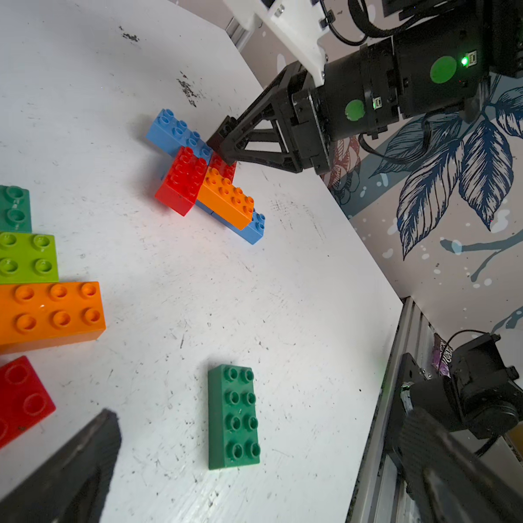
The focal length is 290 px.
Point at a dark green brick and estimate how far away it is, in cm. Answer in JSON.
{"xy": [234, 436], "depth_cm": 20.9}
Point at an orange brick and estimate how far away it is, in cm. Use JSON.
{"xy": [31, 317], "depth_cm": 15.8}
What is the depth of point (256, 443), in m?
0.21
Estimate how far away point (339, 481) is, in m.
0.28
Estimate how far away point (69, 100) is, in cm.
27.4
